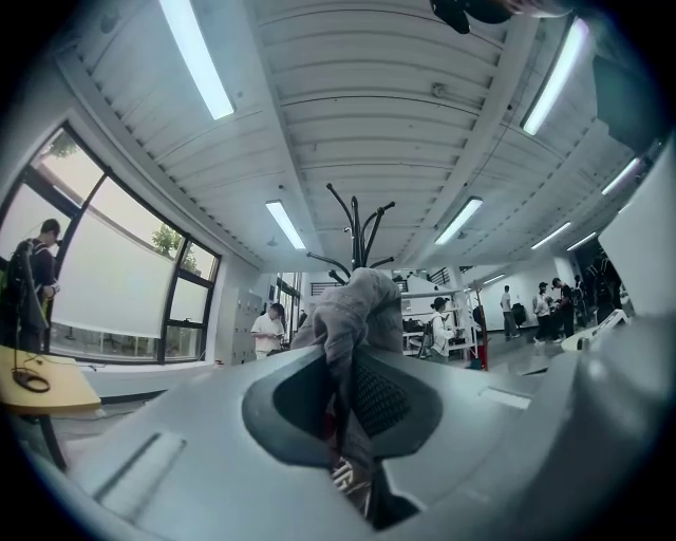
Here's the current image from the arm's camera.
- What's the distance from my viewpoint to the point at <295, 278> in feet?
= 16
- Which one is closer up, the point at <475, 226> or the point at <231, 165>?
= point at <231, 165>
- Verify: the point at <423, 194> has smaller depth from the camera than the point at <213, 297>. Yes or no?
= Yes
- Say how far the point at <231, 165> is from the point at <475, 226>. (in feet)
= 13
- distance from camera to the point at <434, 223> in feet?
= 7
